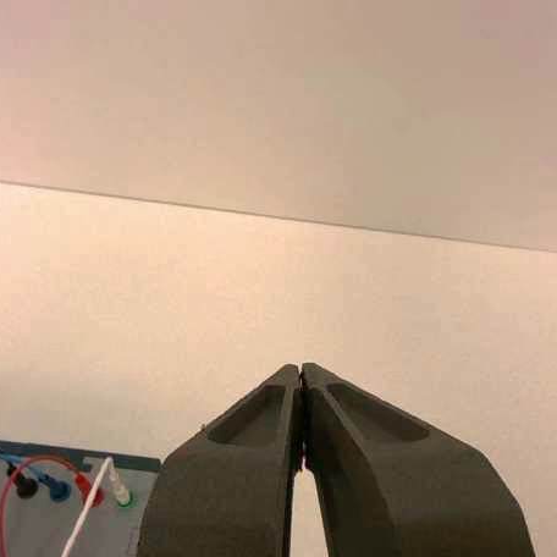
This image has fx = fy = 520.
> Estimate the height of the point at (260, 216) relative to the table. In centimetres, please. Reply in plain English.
Measured up from the table, the point at (260, 216) is at 0.0 centimeters.
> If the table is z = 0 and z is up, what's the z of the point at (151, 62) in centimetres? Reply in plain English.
Measured up from the table, the point at (151, 62) is at 17.6 centimeters.
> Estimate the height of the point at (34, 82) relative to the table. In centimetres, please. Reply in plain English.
Relative to the table, the height of the point at (34, 82) is 14.2 centimeters.
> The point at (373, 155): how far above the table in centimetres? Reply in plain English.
The point at (373, 155) is 9.6 centimeters above the table.
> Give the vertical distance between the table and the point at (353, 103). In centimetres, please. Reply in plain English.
Relative to the table, the height of the point at (353, 103) is 15.3 centimeters.
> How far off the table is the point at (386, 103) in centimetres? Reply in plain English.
The point at (386, 103) is 15.6 centimeters above the table.
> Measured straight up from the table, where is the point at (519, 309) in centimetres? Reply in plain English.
Relative to the table, the height of the point at (519, 309) is 0.0 centimeters.
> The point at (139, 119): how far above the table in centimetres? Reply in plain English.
Measured up from the table, the point at (139, 119) is at 11.1 centimeters.
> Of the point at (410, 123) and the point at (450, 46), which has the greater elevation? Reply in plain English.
The one that's higher is the point at (450, 46).
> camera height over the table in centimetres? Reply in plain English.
The lens's height over the table is 43.0 centimeters.
